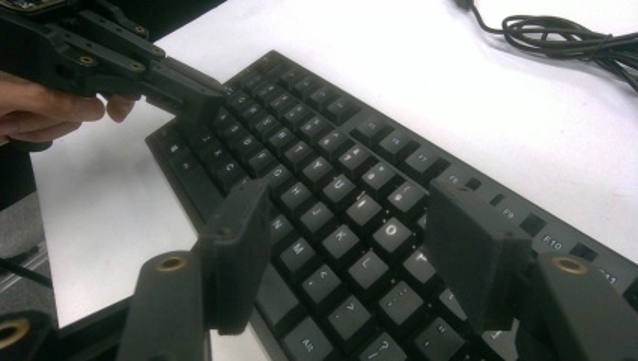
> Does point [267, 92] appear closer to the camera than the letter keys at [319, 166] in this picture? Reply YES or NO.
NO.
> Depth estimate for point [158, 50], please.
About 0.208m.
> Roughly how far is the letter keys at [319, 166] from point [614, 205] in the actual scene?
About 0.144m.
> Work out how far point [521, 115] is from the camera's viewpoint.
About 0.198m.
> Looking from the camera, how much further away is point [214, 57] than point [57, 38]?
About 0.167m.
